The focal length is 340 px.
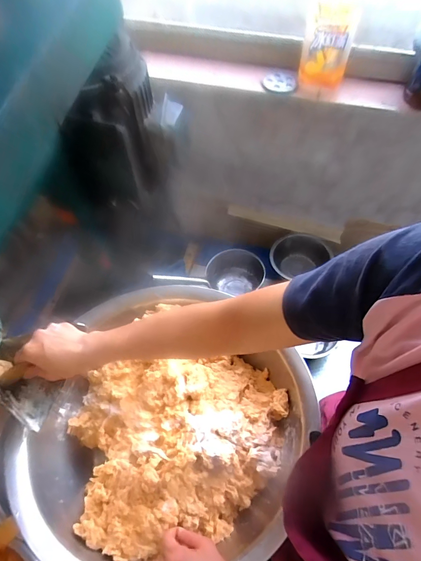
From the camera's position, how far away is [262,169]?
3.142 feet

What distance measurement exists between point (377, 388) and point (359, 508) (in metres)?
0.096

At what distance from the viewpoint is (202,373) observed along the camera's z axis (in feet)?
1.941

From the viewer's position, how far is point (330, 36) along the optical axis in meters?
0.729

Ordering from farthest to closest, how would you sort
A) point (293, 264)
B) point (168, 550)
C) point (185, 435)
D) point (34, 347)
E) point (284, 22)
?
point (293, 264)
point (284, 22)
point (185, 435)
point (34, 347)
point (168, 550)

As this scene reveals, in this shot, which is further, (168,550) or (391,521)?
(168,550)

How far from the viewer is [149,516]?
1.482ft

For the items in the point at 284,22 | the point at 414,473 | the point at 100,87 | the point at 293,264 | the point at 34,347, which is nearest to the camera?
the point at 414,473

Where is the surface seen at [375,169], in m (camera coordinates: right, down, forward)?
(0.421, -0.274, 0.886)

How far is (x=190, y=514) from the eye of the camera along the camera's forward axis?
469 mm

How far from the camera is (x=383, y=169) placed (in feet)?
2.877

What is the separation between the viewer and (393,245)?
25.3cm

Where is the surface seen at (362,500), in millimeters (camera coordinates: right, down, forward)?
(118, 172, 241)

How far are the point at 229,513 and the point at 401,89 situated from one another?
0.969 m

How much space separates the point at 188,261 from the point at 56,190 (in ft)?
1.447

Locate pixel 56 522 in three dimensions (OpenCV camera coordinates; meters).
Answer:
(-0.214, 0.338, 0.452)

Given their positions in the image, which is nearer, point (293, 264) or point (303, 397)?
point (303, 397)

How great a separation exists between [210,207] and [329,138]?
363 mm

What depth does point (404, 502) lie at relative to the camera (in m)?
0.205

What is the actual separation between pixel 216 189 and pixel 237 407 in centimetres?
63.8

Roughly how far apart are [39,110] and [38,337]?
0.289 m

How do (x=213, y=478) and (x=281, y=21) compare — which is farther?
(x=281, y=21)

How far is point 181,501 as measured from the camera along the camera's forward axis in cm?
47.5
